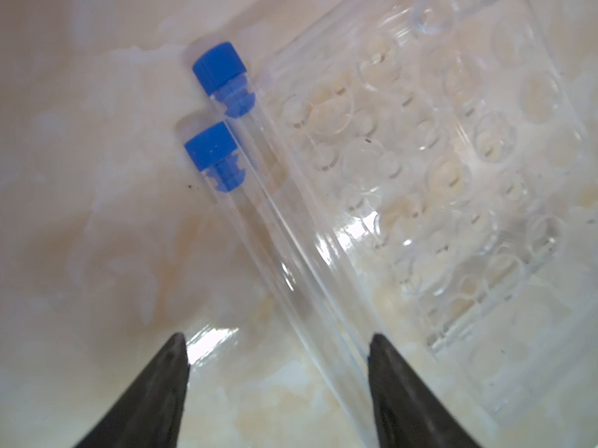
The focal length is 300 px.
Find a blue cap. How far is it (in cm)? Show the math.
Pixel: (220, 65)
Opposite edges: (198, 79), (237, 54)
Size in the image = sqrt((237 - 198)^2 + (79 - 54)^2) = 46 px
Real size ≈ 1.6 cm
Depth = focal length * real size / size in the image = 300 * 1.6 / 46 = 10.4 cm
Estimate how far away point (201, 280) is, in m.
0.114
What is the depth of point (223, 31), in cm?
10.6
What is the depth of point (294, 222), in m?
0.117
